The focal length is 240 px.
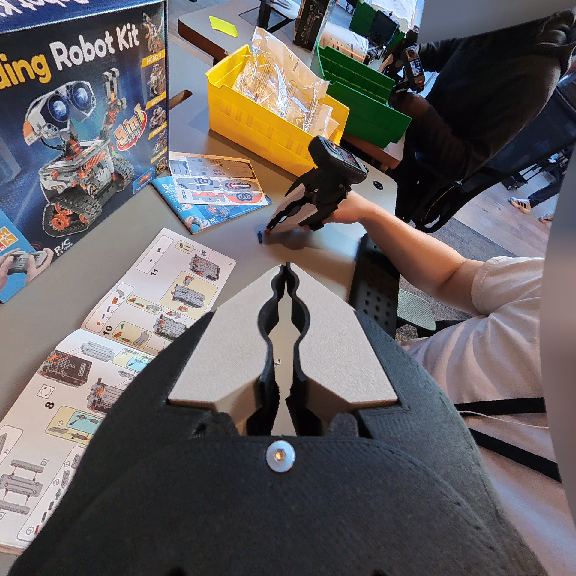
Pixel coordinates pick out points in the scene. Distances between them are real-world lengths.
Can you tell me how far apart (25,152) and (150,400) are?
28.8 centimetres

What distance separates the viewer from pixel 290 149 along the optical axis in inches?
20.43

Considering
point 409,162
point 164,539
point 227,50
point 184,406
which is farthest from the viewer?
point 409,162

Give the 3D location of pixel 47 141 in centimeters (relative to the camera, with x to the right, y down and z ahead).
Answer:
(-22.5, -13.7, 22.6)

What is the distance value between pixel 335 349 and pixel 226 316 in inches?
1.69

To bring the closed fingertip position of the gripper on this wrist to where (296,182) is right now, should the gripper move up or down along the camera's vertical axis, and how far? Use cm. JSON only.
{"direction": "up", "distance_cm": 17.6}

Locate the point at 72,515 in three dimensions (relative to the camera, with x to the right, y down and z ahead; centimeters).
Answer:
(-4.1, 4.3, 4.6)

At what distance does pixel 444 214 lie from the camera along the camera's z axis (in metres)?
1.25

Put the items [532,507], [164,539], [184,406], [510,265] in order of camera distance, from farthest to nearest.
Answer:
1. [510,265]
2. [532,507]
3. [184,406]
4. [164,539]

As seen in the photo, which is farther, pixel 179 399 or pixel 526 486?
pixel 526 486

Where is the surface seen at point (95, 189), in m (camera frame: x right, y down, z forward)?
(-0.246, -0.126, 0.308)

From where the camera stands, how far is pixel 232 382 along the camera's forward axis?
0.228 feet

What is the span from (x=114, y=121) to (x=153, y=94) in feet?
0.23

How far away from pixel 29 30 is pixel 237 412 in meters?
0.30

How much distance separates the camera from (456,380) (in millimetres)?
347

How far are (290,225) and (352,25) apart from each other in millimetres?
1441

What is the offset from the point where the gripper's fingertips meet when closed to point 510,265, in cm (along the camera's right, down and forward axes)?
(35.5, -2.2, 23.3)

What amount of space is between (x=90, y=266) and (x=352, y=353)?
383 millimetres

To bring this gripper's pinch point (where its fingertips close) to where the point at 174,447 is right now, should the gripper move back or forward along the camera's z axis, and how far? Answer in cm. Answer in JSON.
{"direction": "back", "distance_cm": 10.1}

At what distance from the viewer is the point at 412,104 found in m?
0.81

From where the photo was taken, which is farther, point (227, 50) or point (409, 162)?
point (409, 162)

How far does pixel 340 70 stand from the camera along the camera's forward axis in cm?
73.9

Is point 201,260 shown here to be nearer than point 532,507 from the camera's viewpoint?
No

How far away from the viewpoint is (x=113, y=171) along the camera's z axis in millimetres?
320

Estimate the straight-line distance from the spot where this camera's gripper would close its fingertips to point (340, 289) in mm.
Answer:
332

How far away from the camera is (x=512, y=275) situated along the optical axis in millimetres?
377

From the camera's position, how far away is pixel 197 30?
0.67 meters
